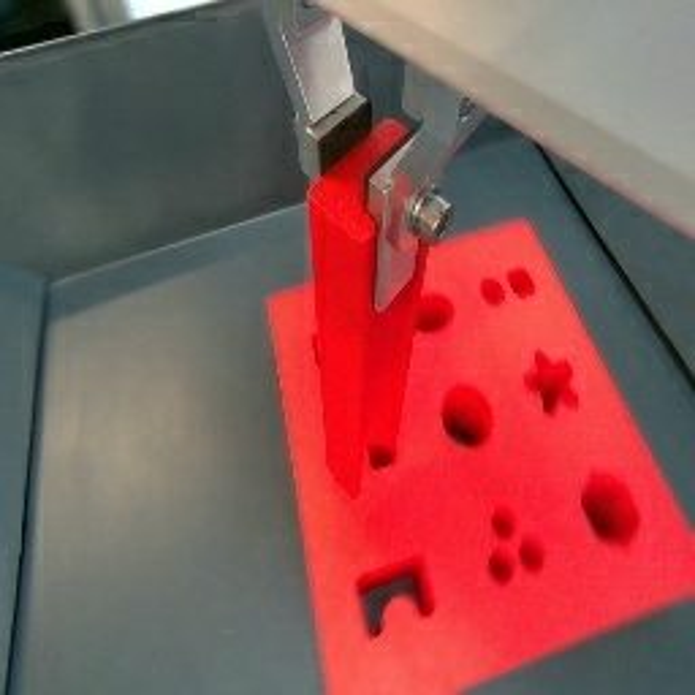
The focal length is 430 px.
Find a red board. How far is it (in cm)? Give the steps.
Location: (519, 514)
Endpoints: (302, 513), (626, 413)
Size in the image = √((626 − 302)² + (513 − 413)²) = 339 px
Physical size ≈ 22.6 cm
Depth = focal length × physical size / size in the image = 430 × 22.6 / 339 = 28.7 cm
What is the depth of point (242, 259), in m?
0.422
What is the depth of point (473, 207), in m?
0.440
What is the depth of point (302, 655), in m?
0.279
